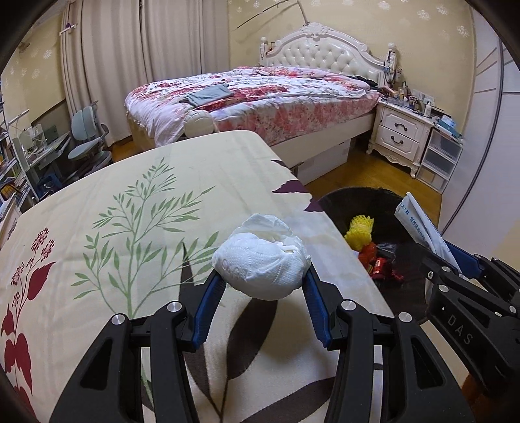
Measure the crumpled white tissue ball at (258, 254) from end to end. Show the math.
Actual span ≈ 4.6 cm
Endpoints: (235, 229), (292, 292)
Apparent span = sqrt((292 - 235)^2 + (292 - 229)^2) = 85 px
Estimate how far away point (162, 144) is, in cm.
58.1
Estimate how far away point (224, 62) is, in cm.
241.6
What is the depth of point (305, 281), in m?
0.100
